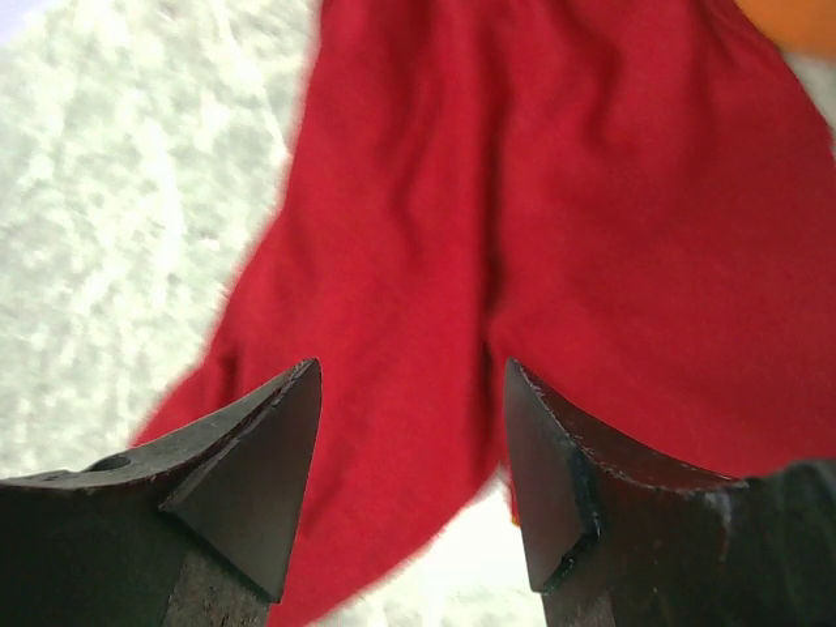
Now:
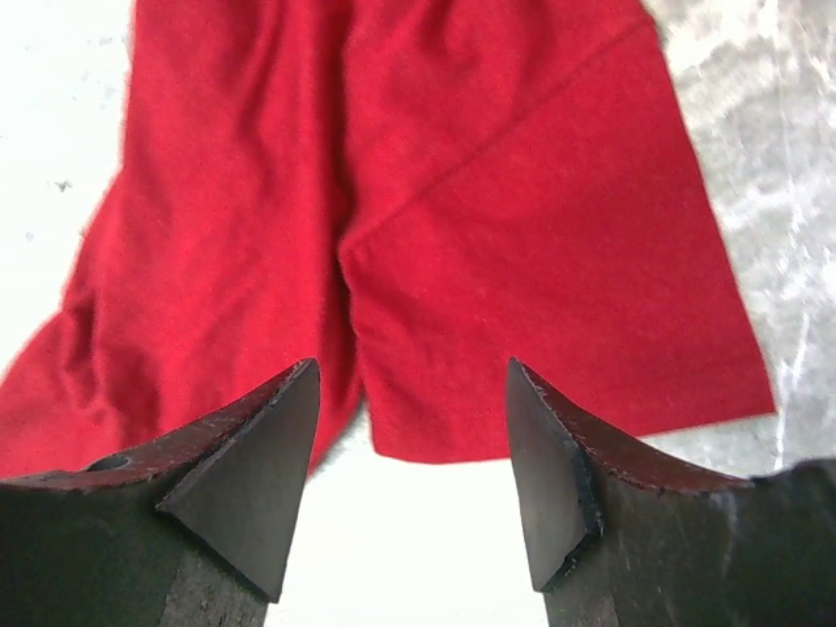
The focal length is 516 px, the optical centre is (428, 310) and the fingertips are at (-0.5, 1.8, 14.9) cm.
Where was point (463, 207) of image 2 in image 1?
[616, 297]
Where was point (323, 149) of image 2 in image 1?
[476, 230]
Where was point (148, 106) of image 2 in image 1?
[306, 178]
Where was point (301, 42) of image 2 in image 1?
[459, 127]
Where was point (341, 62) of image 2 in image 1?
[499, 149]
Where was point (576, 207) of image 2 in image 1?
[734, 306]
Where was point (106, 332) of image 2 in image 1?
[249, 383]
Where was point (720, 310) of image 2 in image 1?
out of view
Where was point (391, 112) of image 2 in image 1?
[547, 200]
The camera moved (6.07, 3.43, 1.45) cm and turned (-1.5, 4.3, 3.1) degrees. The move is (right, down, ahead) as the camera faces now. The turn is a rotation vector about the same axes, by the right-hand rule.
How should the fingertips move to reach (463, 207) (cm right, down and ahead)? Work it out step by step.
In image 1: (616, 297)
Lens distortion: small
Without the rotation = (616, 297) rotated by (1.5, -4.3, -3.1) degrees = (572, 275)
Disparity in x = 572 - 463 = 109 px
Pixels from centre = 572 - 428 = 144 px
Depth = (focal length · move right - pixels from centre · move ahead) / disparity = (516 · 6.07 - 144 · 1.45) / 109 = (3132.12 - 208.8) / 109 = 2923.32 / 109 = 26.8 cm
Right of the camera = (x - centre x) · depth / focal length = (463 - 428) · 26.8 / 516 = 1.8 cm
Down from the camera = (y - centre y) · depth / focal length = (207 - 310) · 26.8 / 516 = -5.3 cm
From the fingertips = (right, down, depth) - fingertips = (1.8, -5.3, 26.8) - (-0.5, 1.8, 14.9) = (2.3, -7.1, 11.9) cm
Would closing now pinch that exact spot? no
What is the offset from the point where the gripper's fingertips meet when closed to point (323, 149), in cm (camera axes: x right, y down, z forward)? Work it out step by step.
In image 1: (476, 230)
Lens distortion: small
Without the rotation = (476, 230) rotated by (1.5, -4.3, -3.1) degrees = (433, 215)
Disparity in x = 433 - 323 = 110 px
Pixels from centre = 433 - 428 = 5 px
Depth = (focal length · move right - pixels from centre · move ahead) / disparity = (516 · 6.07 - 5 · 1.45) / 110 = (3132.12 - 7.25) / 110 = 3124.87 / 110 = 28.4 cm
Right of the camera = (x - centre x) · depth / focal length = (323 - 428) · 28.4 / 516 = -5.8 cm
Down from the camera = (y - centre y) · depth / focal length = (149 - 310) · 28.4 / 516 = -8.9 cm
From the fingertips = (right, down, depth) - fingertips = (-5.8, -8.9, 28.4) - (-0.5, 1.8, 14.9) = (-5.3, -10.7, 13.5) cm
Would closing now pinch that exact spot? no
